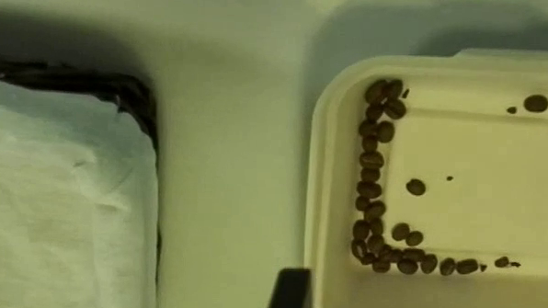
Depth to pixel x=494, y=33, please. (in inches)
11.8 in
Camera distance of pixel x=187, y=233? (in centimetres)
35.7 cm
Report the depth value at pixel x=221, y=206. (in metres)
0.349 m
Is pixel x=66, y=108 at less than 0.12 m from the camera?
no
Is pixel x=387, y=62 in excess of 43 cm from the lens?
no
